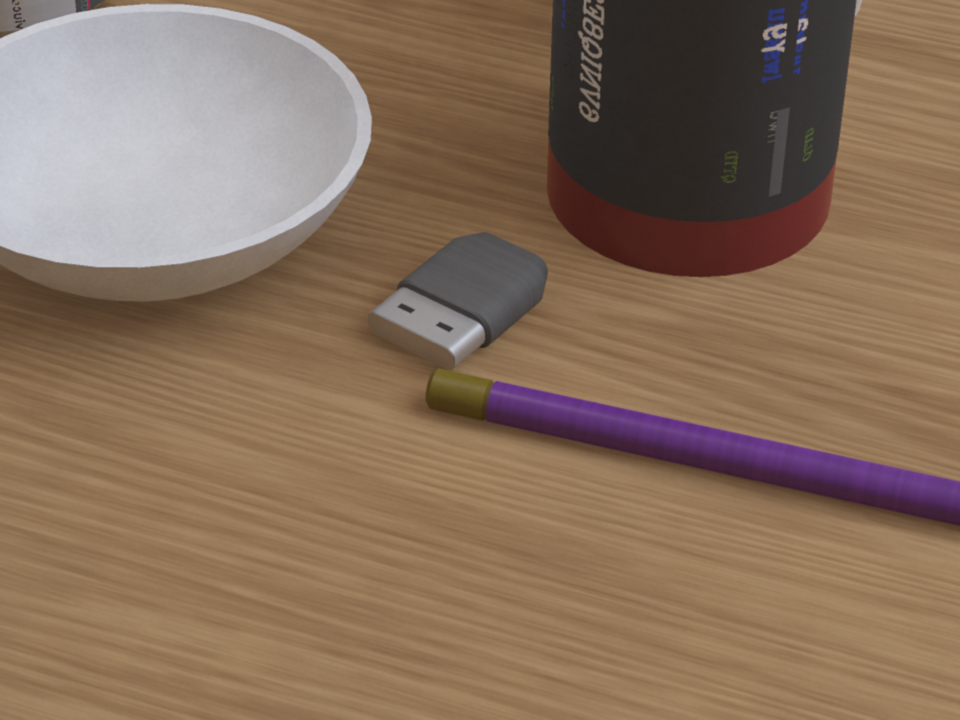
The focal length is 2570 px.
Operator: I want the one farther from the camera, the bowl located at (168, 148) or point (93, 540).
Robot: The bowl located at (168, 148).
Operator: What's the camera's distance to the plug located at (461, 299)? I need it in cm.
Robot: 53.6 cm.
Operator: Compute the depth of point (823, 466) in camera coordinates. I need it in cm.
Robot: 50.0 cm.
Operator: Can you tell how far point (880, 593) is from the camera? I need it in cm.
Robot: 48.5 cm.
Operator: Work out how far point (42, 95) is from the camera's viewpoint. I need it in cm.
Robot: 58.1 cm.
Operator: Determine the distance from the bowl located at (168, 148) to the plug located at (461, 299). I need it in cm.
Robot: 9.1 cm.
